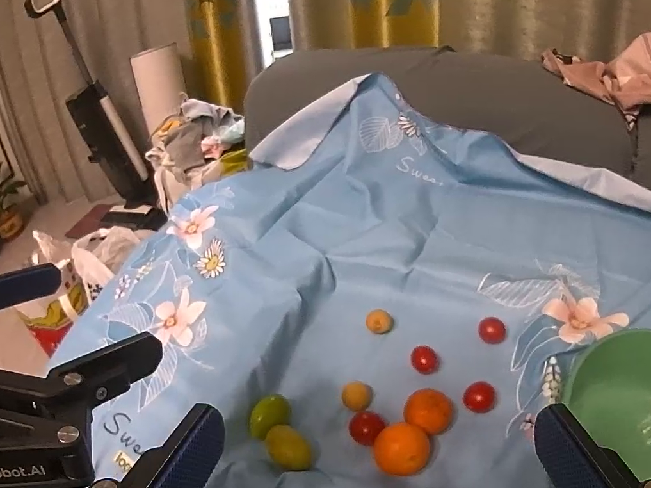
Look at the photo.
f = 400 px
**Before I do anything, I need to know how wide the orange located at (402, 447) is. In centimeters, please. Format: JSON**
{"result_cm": 4.5}

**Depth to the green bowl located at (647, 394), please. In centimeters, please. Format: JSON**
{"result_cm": 32.2}

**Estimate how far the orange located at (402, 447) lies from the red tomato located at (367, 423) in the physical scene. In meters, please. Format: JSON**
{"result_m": 0.044}

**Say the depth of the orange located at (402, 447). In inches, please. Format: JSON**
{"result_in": 11.5}

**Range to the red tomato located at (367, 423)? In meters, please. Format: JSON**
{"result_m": 0.324}

